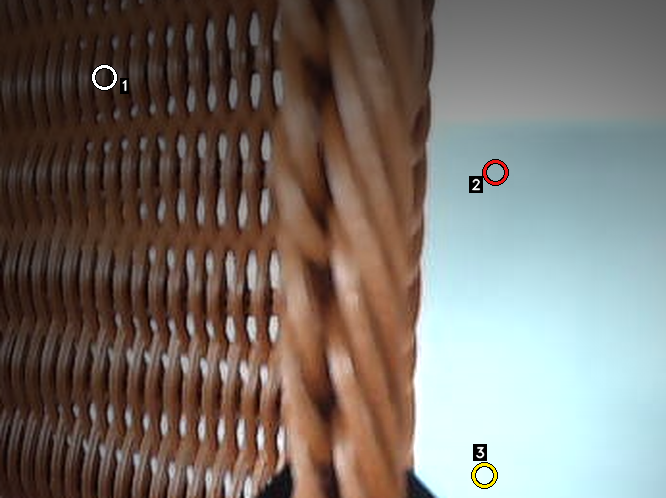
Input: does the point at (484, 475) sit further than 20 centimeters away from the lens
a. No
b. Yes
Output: b.
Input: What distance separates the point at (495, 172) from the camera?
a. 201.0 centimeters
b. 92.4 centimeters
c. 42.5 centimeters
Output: c.
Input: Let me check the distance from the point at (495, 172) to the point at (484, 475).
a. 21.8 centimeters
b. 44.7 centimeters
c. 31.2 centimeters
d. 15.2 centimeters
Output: d.
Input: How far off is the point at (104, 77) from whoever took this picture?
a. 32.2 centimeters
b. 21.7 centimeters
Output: b.
